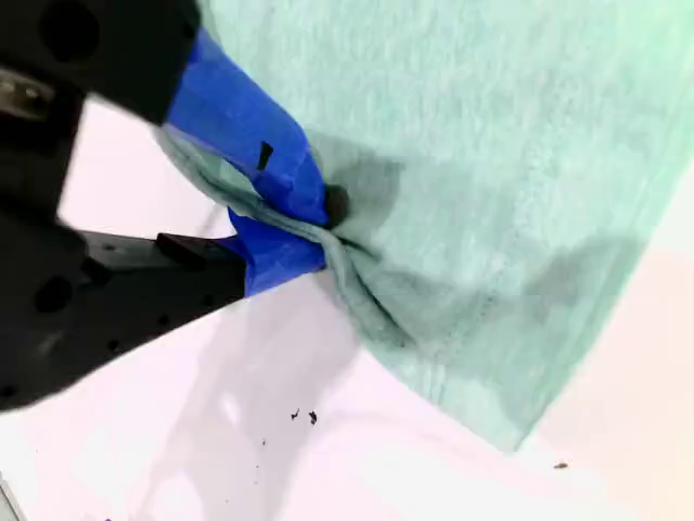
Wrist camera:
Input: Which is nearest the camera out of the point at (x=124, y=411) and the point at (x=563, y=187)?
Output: The point at (x=563, y=187)
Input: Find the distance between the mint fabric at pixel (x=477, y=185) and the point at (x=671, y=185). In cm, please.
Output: 3.6 centimeters
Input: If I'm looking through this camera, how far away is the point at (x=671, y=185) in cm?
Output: 8.8 centimeters
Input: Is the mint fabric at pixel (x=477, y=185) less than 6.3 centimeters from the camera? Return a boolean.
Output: False
